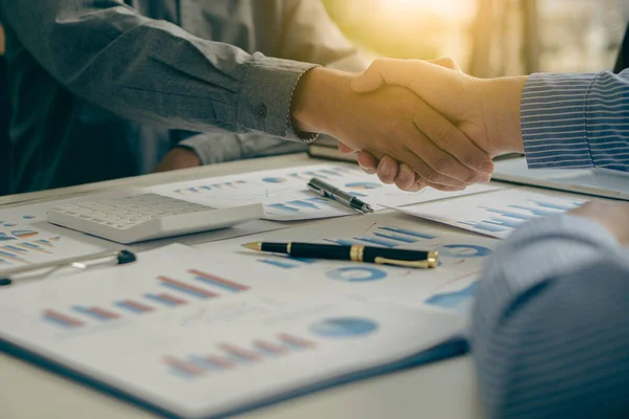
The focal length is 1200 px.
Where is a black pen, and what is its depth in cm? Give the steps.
Pixel: (352, 252)
Edge pixels: (243, 244), (438, 263)
Apparent span = √((438 - 243)² + (263 - 244)²) = 196 px
Actual span ≈ 13.1 cm
Depth = focal length × actual span / apparent span = 1200 × 13.1 / 196 = 80.2 cm
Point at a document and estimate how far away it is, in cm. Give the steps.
Pixel: (297, 192)
Edge pixels: (149, 189), (498, 189)
Apparent span = 498 - 149 = 349 px
Actual span ≈ 30.6 cm
Depth = focal length × actual span / apparent span = 1200 × 30.6 / 349 = 105.2 cm
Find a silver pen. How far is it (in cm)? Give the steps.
Pixel: (339, 195)
Edge pixels: (308, 182), (372, 212)
Apparent span = √((372 - 308)² + (212 - 182)²) = 71 px
Actual span ≈ 5.9 cm
Depth = focal length × actual span / apparent span = 1200 × 5.9 / 71 = 99.7 cm
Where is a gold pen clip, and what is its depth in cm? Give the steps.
Pixel: (412, 264)
Edge pixels: (374, 262), (438, 261)
Apparent span = √((438 - 374)² + (262 - 261)²) = 64 px
Actual span ≈ 4.2 cm
Depth = focal length × actual span / apparent span = 1200 × 4.2 / 64 = 78.8 cm
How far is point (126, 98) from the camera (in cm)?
114.3
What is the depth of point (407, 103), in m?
1.038
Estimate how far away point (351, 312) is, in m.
0.703
